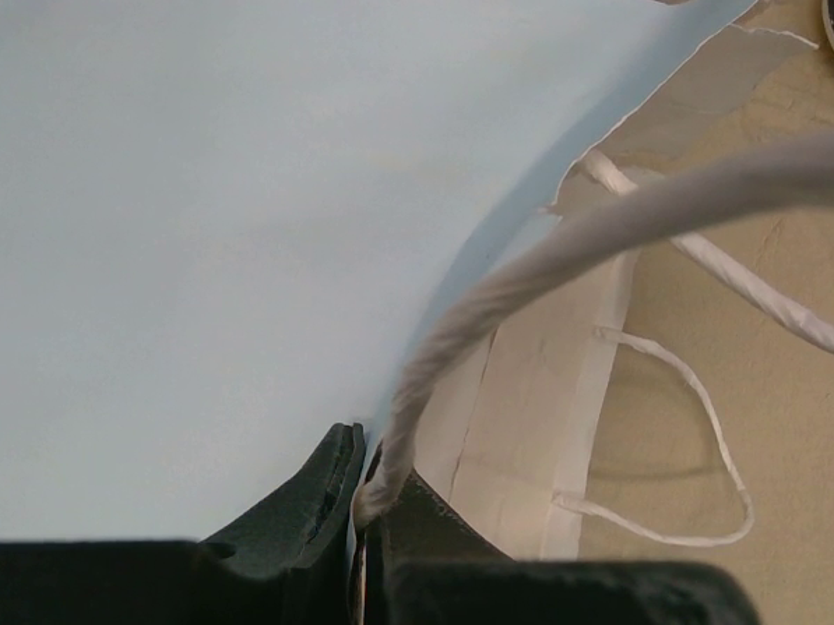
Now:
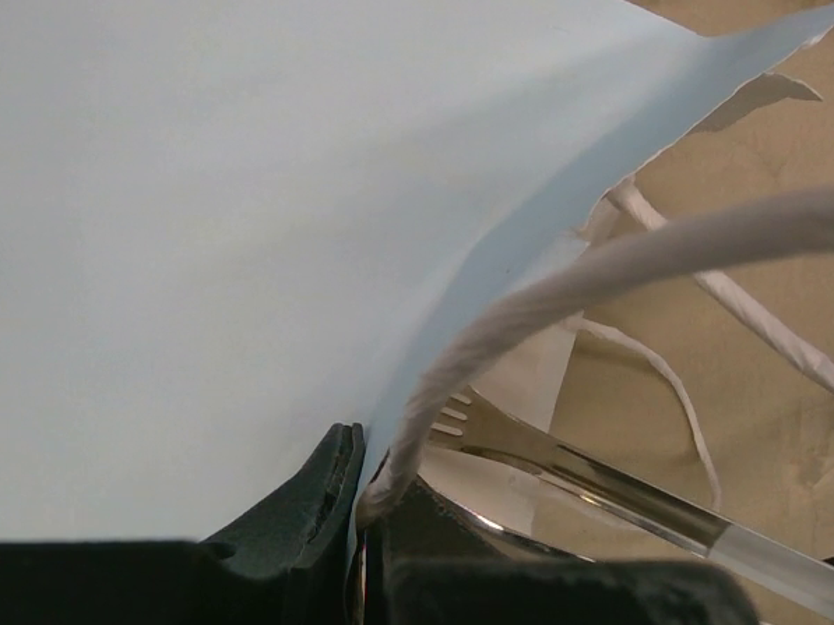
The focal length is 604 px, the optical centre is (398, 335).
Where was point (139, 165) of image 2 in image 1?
[332, 212]
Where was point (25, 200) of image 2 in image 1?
[233, 221]
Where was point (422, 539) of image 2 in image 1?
on the gripper
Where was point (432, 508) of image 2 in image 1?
on the gripper
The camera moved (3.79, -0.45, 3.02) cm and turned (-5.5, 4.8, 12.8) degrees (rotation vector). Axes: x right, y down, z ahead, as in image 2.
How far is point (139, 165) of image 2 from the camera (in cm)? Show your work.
Same point in image 1: (332, 212)
Lens distortion: small
Corrected for the turn = (332, 212) rotated by (5.5, -4.8, -12.8) degrees = (245, 173)
Shift in x = 245 - 139 = 106 px
Pixels from centre = 245 - 398 = -153 px
Depth = (focal length × move right - pixels from centre × move ahead) / shift = (604 × 3.79 - (-153) × 3.02) / 106 = (2289.16 - (-462.06)) / 106 = 2751.22 / 106 = 26.0 cm
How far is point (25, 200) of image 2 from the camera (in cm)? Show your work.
Same point in image 1: (233, 221)
Lens distortion: small
Corrected for the turn = (233, 221) rotated by (5.5, -4.8, -12.8) degrees = (144, 204)
Shift in x = 144 - 25 = 119 px
Pixels from centre = 144 - 398 = -254 px
Depth = (focal length × move right - pixels from centre × move ahead) / shift = (604 × 3.79 - (-254) × 3.02) / 119 = (2289.16 - (-767.08)) / 119 = 3056.24 / 119 = 25.7 cm
